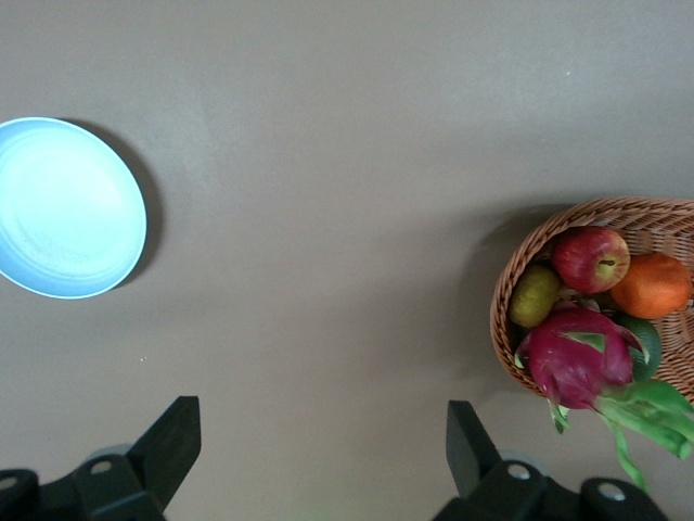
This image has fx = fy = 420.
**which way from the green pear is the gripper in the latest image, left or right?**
left

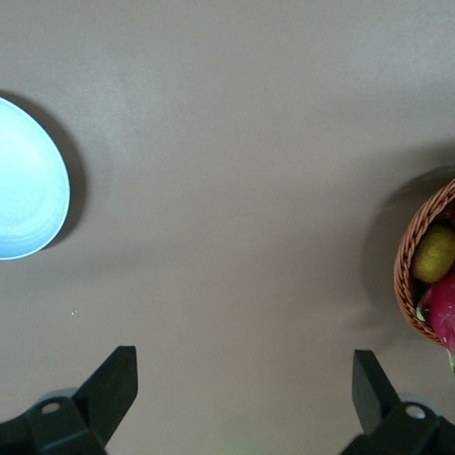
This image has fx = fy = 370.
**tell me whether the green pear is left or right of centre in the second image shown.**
right

